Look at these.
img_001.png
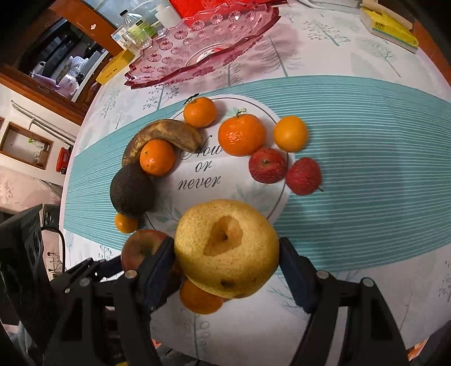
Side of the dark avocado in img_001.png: left.
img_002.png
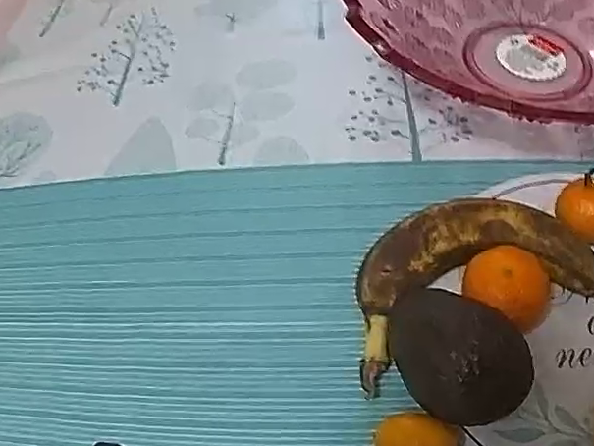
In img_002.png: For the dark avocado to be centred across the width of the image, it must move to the left.
